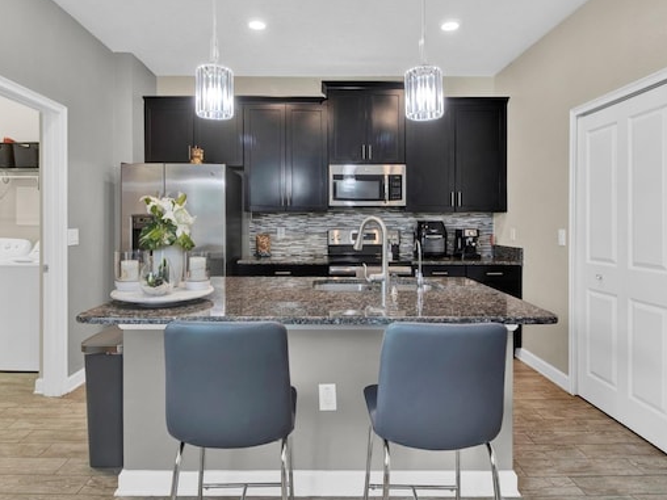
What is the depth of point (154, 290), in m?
2.047
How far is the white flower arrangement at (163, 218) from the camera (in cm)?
206.1
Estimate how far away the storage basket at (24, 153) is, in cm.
430.9
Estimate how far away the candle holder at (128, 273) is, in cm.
206.1
